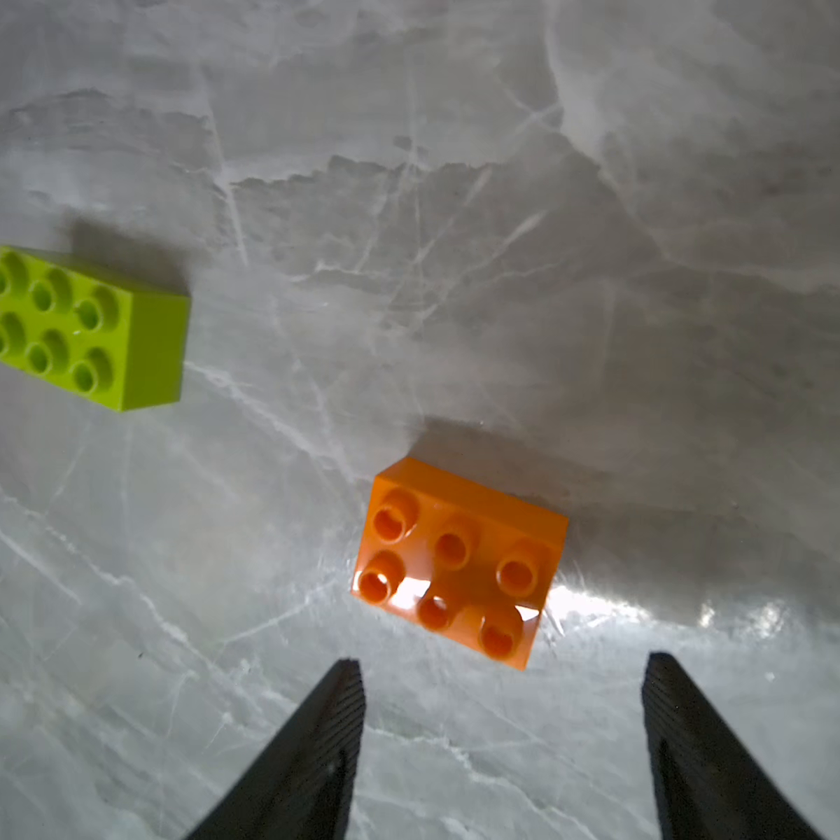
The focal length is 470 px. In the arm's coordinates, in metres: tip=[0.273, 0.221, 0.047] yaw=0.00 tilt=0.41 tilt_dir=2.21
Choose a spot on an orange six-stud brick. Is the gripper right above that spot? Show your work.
Orange six-stud brick: at (462, 560)
Where the gripper would land: (509, 641)
Error right in the image: about -0.011 m
Error up in the image: about 0.018 m
Image right, in the arm's axes = (cos(yaw), sin(yaw)) = (cos(0.00), sin(0.00)) = (1.000, 0.000)
Image up, in the arm's axes = (-sin(yaw), cos(yaw)) = (0.000, 1.000)
Move = error right * image right + error up * image up = -0.011 * (1.000, 0.000) + 0.018 * (0.000, 1.000) = (-0.011, 0.018) m
New position = tip + move = (0.273, 0.221) + (-0.011, 0.018) = (0.262, 0.239) m
Distance to move = sqrt((-0.011)^2 + 0.018^2) = 0.021 m
Lined up (within 0.02 m)? 0.021 >= 0.02, so no
